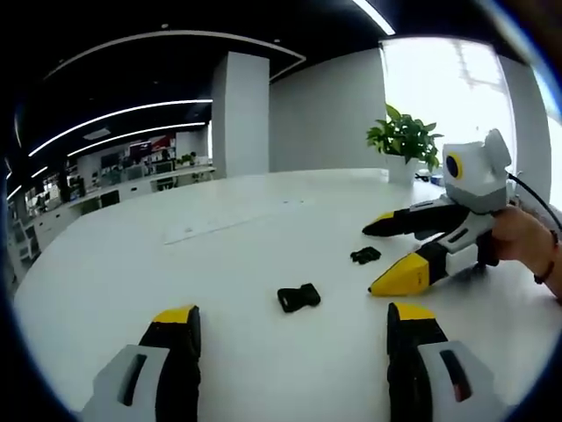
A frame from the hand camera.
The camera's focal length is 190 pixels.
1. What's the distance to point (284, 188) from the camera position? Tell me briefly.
Around 54 cm.
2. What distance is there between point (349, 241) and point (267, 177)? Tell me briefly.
Around 65 cm, point to point.
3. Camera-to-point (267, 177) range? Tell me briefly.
I'd say 81 cm.
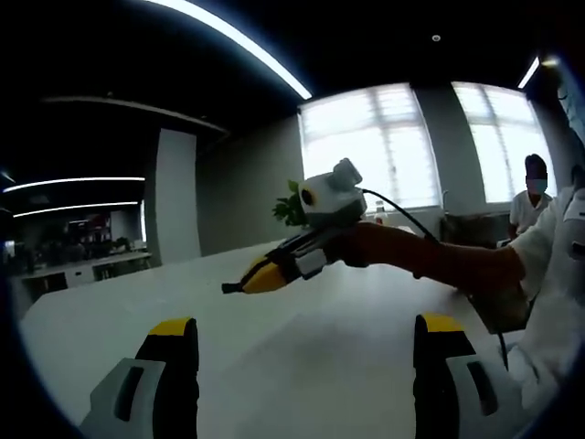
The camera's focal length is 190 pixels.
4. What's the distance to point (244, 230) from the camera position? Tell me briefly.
Around 297 cm.
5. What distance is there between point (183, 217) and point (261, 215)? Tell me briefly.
Around 114 cm, point to point.
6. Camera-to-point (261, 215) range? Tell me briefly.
I'd say 282 cm.
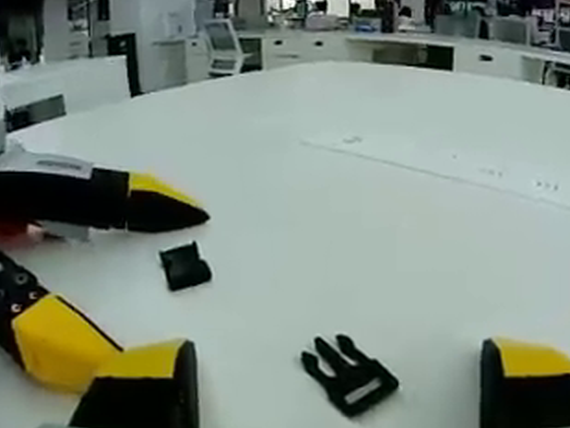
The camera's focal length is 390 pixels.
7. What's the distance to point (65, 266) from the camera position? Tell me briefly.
Around 19 cm.
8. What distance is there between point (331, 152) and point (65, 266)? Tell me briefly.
Around 22 cm, point to point.
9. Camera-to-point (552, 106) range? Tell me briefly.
I'd say 46 cm.
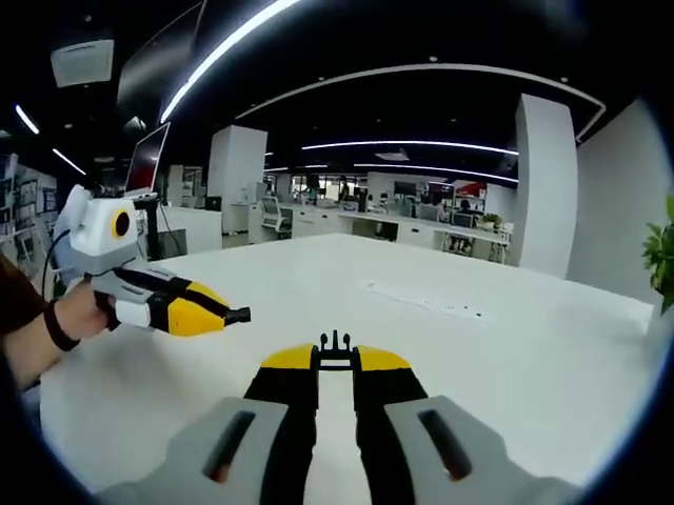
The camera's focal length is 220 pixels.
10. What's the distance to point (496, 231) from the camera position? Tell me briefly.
Around 302 cm.
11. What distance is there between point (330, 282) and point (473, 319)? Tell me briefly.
Around 29 cm, point to point.
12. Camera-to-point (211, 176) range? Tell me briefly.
I'd say 442 cm.
